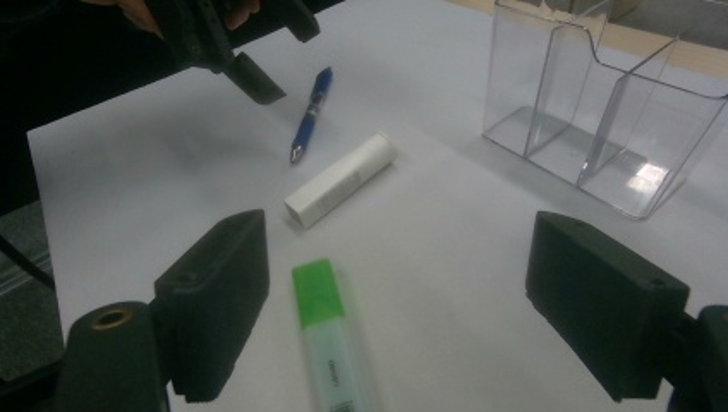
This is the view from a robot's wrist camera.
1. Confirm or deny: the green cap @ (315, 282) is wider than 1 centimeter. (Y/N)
Y
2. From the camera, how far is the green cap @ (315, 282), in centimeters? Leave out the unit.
21
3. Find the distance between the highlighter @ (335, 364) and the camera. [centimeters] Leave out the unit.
18
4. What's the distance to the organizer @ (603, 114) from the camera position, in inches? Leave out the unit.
8
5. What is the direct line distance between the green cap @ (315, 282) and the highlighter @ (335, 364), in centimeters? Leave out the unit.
5
